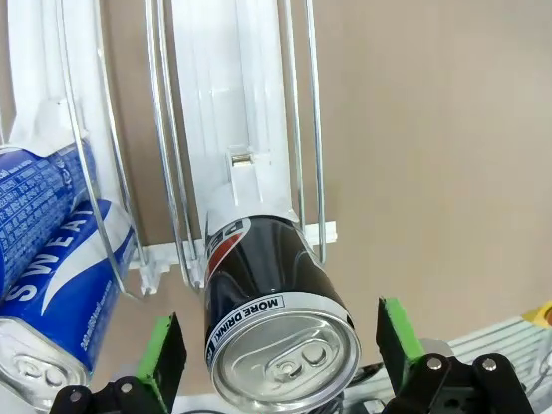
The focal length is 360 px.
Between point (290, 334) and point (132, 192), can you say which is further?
point (132, 192)

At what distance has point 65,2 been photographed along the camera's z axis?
0.179 metres

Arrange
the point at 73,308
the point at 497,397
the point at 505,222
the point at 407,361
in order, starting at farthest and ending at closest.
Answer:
1. the point at 505,222
2. the point at 73,308
3. the point at 407,361
4. the point at 497,397

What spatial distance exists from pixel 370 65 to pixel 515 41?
0.491 ft

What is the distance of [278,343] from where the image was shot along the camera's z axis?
10.9cm

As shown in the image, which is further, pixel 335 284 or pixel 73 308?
pixel 335 284

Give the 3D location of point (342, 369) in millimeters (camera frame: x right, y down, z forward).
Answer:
(23, 56, 114)

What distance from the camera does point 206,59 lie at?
21.1 centimetres

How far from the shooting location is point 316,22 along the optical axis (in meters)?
0.217

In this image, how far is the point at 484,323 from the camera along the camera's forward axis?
35.0cm

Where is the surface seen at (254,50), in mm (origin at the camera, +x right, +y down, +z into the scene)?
(-13, -99, 213)

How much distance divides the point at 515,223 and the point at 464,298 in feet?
0.299

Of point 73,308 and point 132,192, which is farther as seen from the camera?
point 132,192

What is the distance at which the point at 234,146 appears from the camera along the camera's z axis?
0.233 m

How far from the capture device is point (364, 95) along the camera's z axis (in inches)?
9.42

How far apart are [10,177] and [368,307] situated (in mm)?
284

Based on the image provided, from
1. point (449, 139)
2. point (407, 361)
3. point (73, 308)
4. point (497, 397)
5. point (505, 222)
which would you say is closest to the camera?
point (497, 397)

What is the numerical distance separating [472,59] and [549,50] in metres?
0.107

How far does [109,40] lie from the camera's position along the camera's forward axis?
0.197 meters

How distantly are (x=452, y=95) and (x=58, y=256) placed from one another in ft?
0.925

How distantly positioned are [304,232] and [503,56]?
8.88 inches

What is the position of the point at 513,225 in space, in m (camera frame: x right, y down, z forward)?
(0.236, 0.019, 0.306)

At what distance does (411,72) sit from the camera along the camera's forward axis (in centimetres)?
23.8
